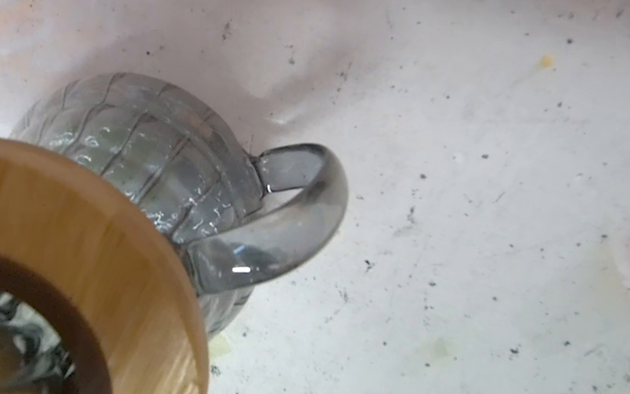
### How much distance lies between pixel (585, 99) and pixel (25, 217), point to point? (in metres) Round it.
0.19 m

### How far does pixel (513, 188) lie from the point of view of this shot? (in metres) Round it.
0.21 m

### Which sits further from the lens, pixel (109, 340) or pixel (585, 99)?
pixel (585, 99)

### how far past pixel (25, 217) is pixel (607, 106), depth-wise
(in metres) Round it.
0.12 m

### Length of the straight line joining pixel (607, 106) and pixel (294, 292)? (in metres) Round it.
0.13 m

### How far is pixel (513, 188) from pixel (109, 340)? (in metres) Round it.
0.17 m

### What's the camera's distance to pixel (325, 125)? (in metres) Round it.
0.20 m

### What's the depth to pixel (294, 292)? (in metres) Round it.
0.22 m

